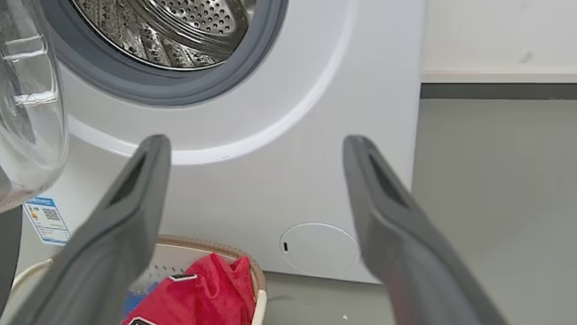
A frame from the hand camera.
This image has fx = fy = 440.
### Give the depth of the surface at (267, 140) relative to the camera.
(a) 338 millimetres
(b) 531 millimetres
(b) 531 millimetres

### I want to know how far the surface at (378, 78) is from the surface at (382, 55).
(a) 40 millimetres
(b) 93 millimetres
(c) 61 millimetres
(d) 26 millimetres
(d) 26 millimetres

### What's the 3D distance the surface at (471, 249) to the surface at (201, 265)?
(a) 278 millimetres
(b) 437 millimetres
(b) 437 millimetres

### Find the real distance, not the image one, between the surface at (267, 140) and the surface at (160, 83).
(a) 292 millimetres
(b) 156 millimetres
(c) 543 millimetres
(b) 156 millimetres

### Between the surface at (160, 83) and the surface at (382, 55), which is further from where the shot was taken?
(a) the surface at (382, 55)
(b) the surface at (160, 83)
(b) the surface at (160, 83)

